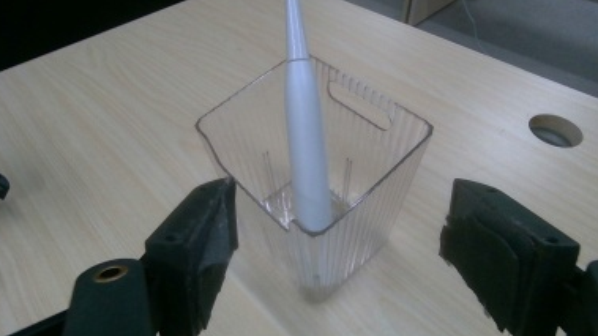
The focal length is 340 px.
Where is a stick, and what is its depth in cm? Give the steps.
Pixel: (306, 145)
Edges: (286, 111), (321, 108)
Span in the image = sqrt((321 - 286)**2 + (111 - 108)**2) = 35 px
True span ~ 2.2 cm
Depth = focal length * true span / span in the image = 340 * 2.2 / 35 = 21.4 cm
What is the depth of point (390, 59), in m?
0.43
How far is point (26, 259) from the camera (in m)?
0.27
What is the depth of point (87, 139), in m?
0.35
